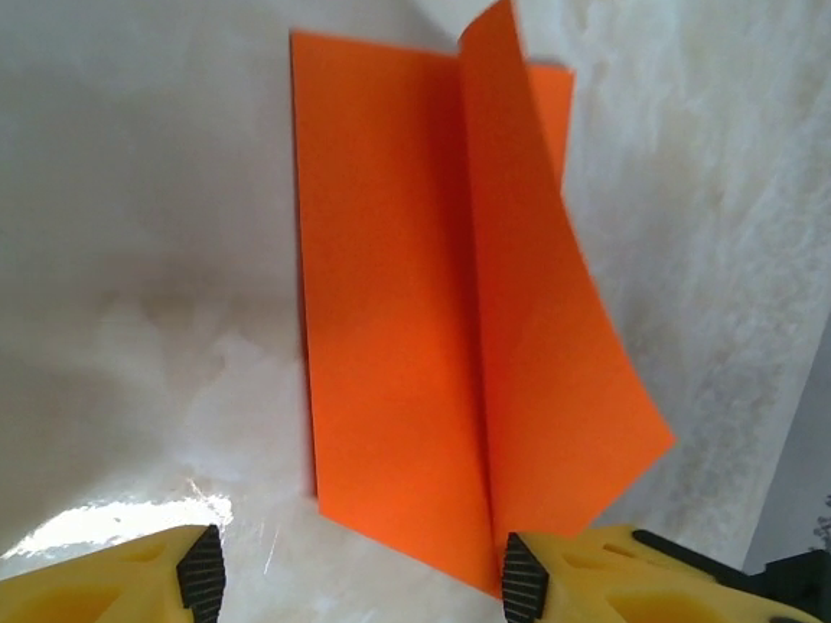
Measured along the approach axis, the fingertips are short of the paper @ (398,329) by 6 cm.
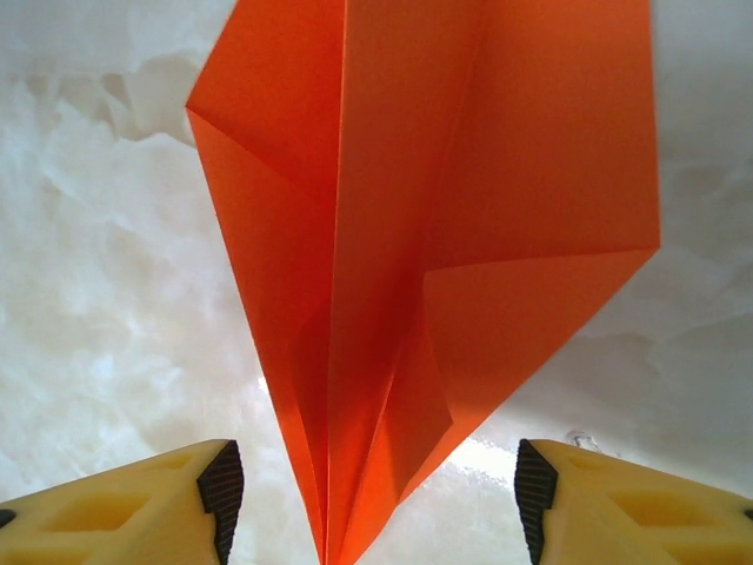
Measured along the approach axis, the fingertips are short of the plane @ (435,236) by 4 cm.
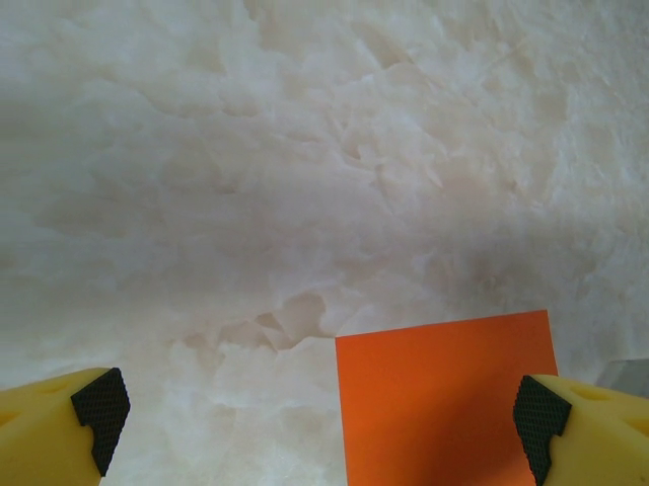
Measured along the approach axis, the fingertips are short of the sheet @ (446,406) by 11 cm.
